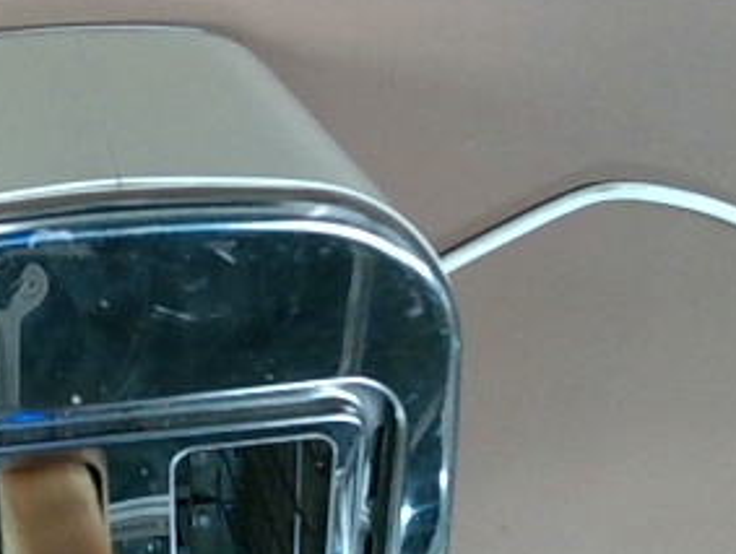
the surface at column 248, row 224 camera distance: 198 mm
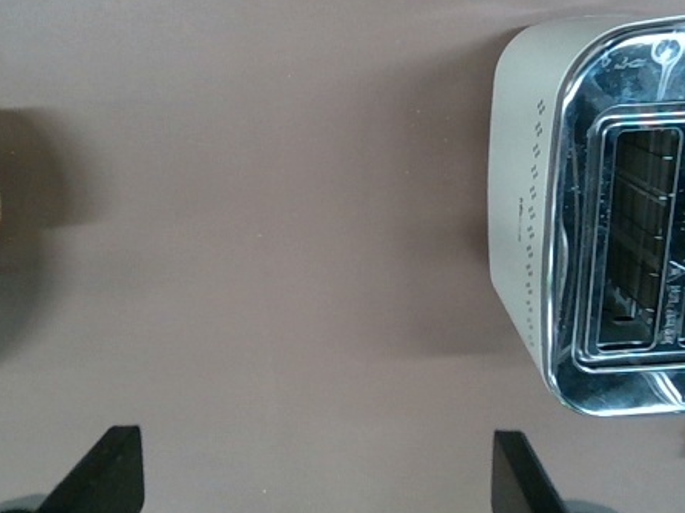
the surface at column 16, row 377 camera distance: 586 mm
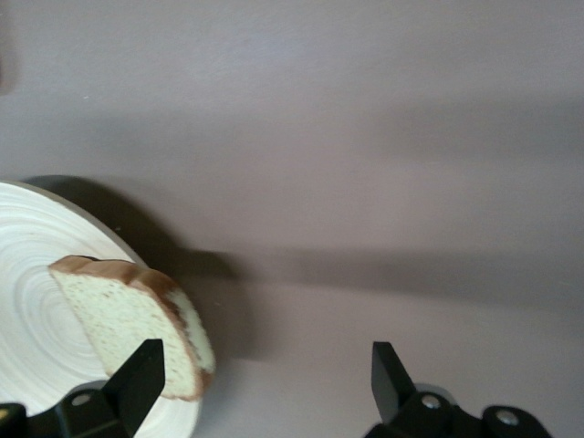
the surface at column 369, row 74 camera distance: 200 mm
